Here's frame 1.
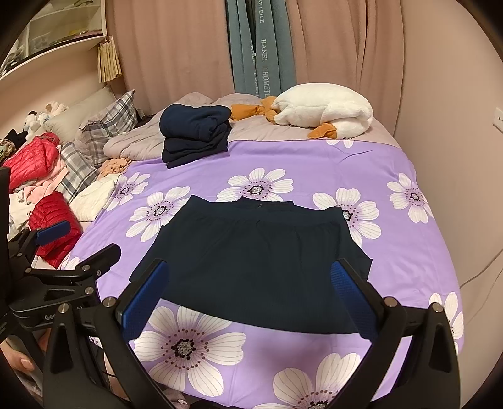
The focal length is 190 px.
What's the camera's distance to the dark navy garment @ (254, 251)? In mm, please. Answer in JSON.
{"value_mm": 447}
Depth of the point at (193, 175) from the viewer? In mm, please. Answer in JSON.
{"value_mm": 728}
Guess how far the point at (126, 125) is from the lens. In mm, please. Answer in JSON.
{"value_mm": 1098}
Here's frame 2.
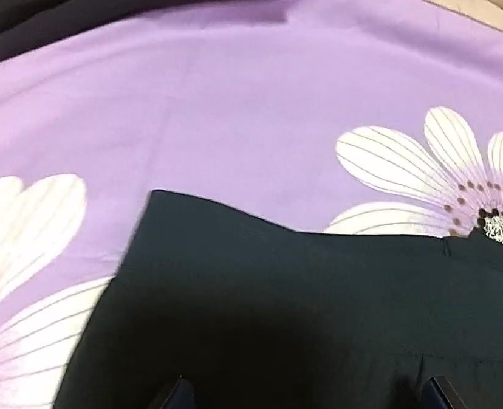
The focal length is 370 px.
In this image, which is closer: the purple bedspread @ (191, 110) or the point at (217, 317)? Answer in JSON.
{"value": "point at (217, 317)"}
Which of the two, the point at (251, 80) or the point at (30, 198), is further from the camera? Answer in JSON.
{"value": "point at (251, 80)"}
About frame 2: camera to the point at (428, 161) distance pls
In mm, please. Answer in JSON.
{"value_mm": 225}
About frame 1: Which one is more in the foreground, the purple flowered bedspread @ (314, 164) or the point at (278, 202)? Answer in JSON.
{"value": "point at (278, 202)"}
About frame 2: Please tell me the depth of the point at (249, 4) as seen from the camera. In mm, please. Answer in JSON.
{"value_mm": 290}
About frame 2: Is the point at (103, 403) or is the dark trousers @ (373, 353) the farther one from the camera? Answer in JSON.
{"value": "dark trousers @ (373, 353)"}
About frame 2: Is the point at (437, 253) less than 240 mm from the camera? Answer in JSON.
{"value": true}
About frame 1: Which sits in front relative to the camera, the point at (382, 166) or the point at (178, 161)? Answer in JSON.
{"value": "point at (382, 166)"}
